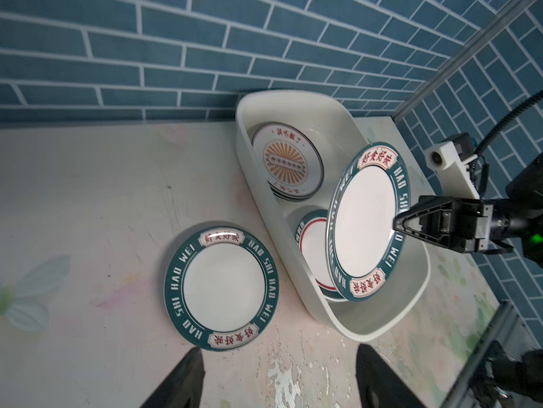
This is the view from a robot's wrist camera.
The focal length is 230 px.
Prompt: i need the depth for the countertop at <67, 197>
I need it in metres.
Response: ~0.339 m.

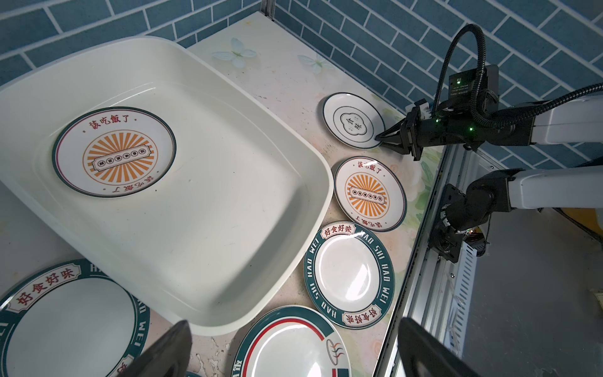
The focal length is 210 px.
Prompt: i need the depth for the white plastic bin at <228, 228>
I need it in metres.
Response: ~0.374 m.

